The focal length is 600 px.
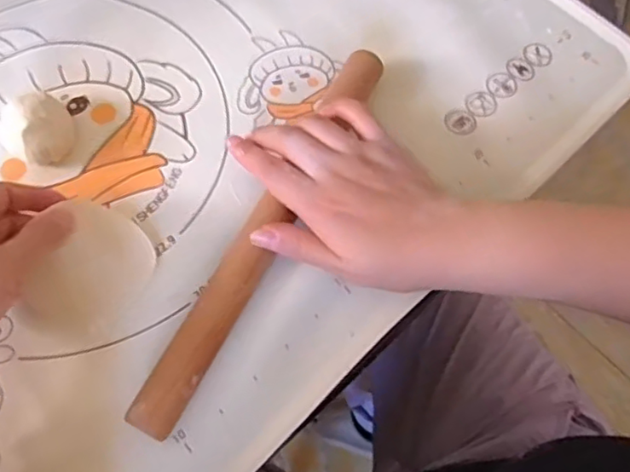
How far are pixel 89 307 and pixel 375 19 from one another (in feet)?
0.928

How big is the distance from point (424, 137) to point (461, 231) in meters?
0.104

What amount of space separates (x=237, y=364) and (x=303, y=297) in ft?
0.180

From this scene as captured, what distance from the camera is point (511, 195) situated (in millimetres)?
381

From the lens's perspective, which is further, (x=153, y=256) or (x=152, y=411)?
(x=153, y=256)

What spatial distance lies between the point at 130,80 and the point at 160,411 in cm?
22.8

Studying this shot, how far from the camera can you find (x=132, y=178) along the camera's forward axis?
0.376 m

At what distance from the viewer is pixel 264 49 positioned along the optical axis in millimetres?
423

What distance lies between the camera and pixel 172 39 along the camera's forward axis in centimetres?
41.8

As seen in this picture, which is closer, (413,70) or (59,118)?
(59,118)

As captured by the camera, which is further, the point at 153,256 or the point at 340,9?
the point at 340,9

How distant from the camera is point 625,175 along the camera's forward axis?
1306 mm

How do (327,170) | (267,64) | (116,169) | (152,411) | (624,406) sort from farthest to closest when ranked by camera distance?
(624,406) → (267,64) → (116,169) → (327,170) → (152,411)

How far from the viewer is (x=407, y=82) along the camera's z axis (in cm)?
41.9

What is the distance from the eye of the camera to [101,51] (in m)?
0.411

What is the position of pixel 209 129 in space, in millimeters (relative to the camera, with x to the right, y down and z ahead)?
(-71, -72, 396)

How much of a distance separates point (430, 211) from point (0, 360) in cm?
25.5

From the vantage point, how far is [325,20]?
0.434 m

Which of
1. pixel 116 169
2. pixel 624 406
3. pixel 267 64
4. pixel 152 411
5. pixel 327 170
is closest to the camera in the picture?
pixel 152 411

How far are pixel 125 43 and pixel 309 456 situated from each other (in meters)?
0.826

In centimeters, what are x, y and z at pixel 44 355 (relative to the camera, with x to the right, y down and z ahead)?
(-15.5, 6.9, 33.3)

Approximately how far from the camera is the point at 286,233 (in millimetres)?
334

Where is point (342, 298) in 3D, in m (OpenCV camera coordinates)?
(0.016, 0.037, 0.357)
